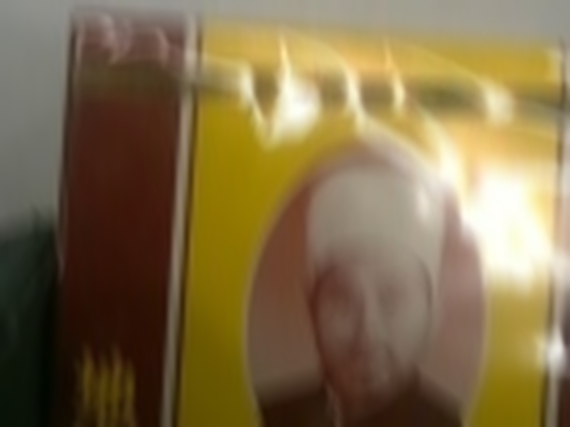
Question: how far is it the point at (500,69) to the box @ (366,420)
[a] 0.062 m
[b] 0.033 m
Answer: b

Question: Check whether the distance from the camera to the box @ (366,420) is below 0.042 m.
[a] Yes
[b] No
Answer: b

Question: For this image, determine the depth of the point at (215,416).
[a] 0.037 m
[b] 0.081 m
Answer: b

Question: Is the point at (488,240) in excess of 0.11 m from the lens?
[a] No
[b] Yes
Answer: a

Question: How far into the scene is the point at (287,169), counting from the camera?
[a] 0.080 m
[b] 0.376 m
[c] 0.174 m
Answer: a

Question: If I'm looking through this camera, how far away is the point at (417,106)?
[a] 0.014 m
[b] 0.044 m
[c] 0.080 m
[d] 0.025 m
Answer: c

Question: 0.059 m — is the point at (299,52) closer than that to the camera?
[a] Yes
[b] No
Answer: b

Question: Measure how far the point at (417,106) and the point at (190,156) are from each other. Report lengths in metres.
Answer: 0.020 m

